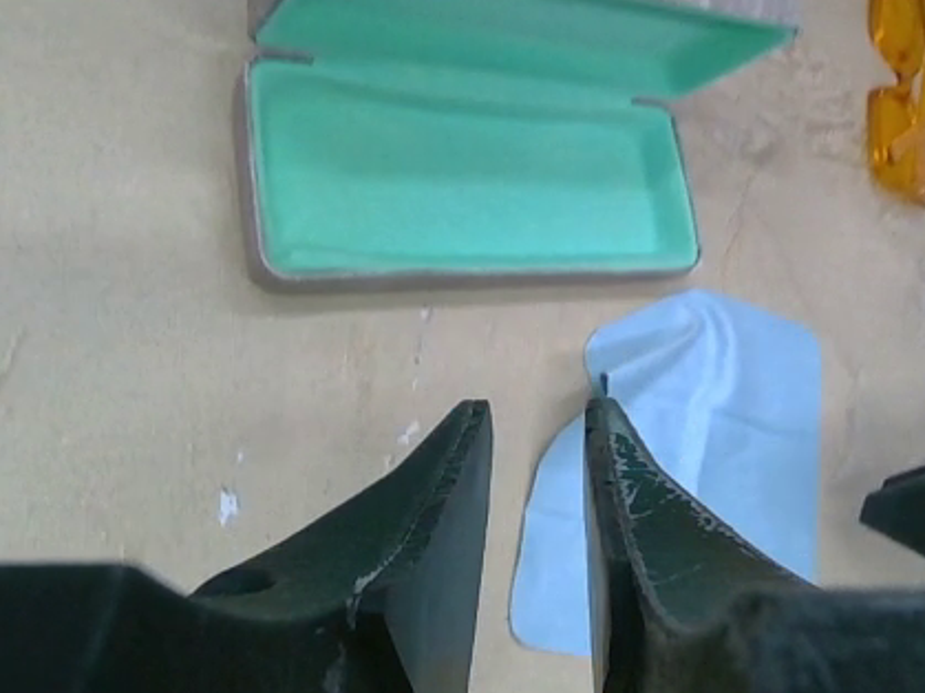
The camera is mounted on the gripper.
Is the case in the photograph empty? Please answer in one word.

Yes

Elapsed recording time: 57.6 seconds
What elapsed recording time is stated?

The stated elapsed recording time is 57.6 seconds.

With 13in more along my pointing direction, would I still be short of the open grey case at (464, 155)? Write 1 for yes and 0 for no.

0

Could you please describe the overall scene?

An open, empty case with a green interior rests on a worn beige surface, with a light blue cloth lying nearby. A translucent amber object is partly visible in the upper right corner. The dark jaws of a gripper extend into the view from the bottom.

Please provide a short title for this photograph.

Open Case and Cloth Beneath a Gripper

